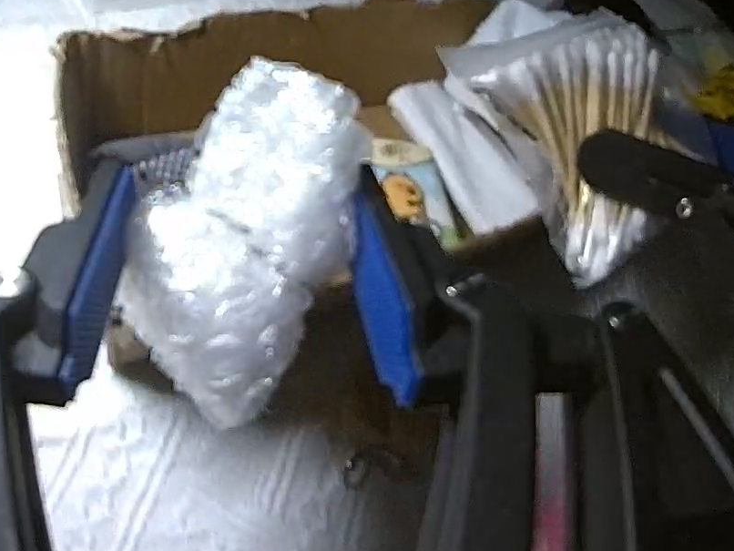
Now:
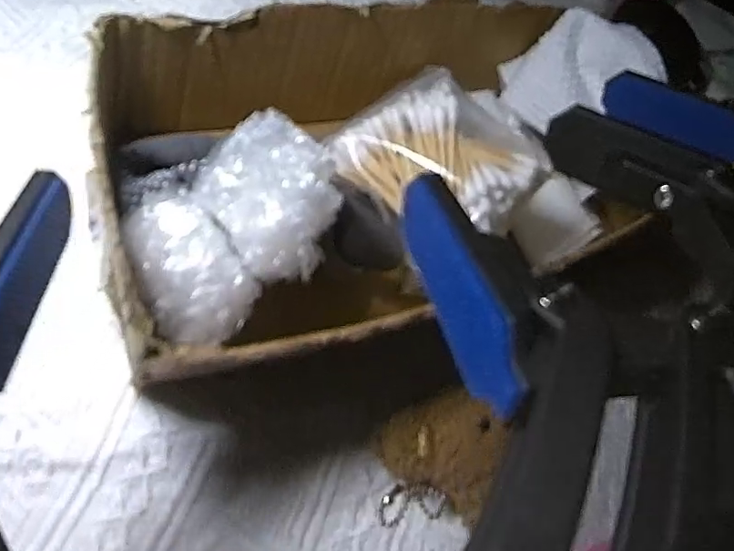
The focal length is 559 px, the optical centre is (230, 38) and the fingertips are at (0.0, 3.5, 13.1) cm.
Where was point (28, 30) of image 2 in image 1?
[0, 49]
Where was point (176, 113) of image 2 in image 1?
[138, 117]
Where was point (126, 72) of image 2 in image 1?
[88, 82]
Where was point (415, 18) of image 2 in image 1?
[354, 18]
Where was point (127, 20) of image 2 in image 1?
[86, 35]
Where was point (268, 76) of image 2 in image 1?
[218, 79]
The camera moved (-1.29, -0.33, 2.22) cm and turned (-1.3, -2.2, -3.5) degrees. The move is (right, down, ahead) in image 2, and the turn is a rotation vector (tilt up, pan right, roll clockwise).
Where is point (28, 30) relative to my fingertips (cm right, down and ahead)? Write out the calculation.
Same point in image 1: (0, 49)
Lens distortion: small
With the camera's turn undone = (0, 49) rotated by (1.3, 2.2, 3.5) degrees = (25, 23)
Shift in y = 23 − 30 = -7 px, too small to triangulate
Estimated depth ≈ 28.9 cm
Right of the camera ≈ -11.0 cm
Down from the camera ≈ -0.4 cm
Offset = (right, down, depth) − fingertips = (-11.0, -0.4, 28.9) − (0.0, 3.5, 13.1) = (-11.0, -3.9, 15.8) cm
Between the fingers? no
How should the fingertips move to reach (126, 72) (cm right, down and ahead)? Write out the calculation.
Same point in image 1: (88, 82)
Lens distortion: too large to triangulate
Estimated depth ≈ 21.9 cm
Right of the camera = (x − centre x) × depth ÷ focal length = (126 − 230) × 21.9 ÷ 559 = -4.1 cm
Down from the camera = (y − centre y) × depth ÷ focal length = (72 − 38) × 21.9 ÷ 559 = 1.3 cm
Offset = (right, down, depth) − fingertips = (-4.1, 1.3, 21.9) − (0.0, 3.5, 13.1) = (-4.1, -2.2, 8.8) cm
Between the fingers? no
